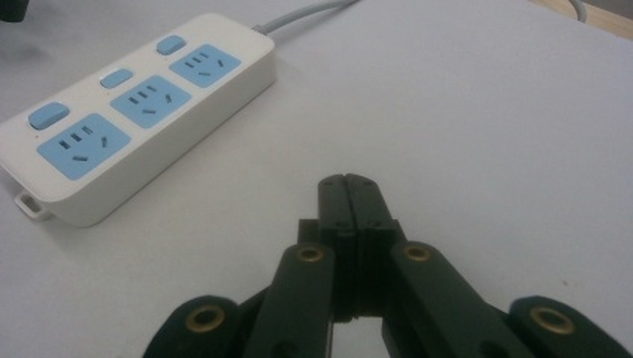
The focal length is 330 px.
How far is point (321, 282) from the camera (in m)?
0.062
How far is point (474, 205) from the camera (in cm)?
19.3
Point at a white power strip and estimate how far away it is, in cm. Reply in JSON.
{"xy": [88, 145], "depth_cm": 16.7}
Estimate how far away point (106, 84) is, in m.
0.193
